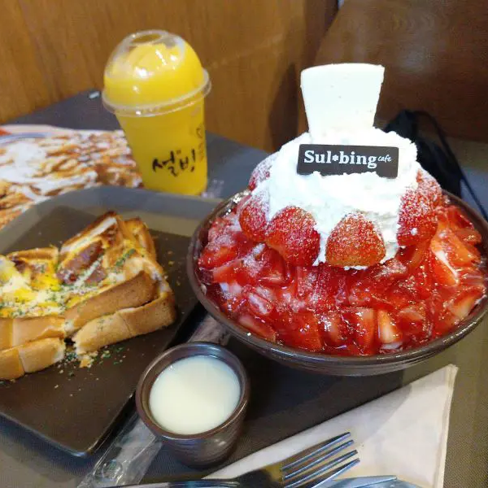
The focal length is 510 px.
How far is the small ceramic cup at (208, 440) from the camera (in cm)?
25.9
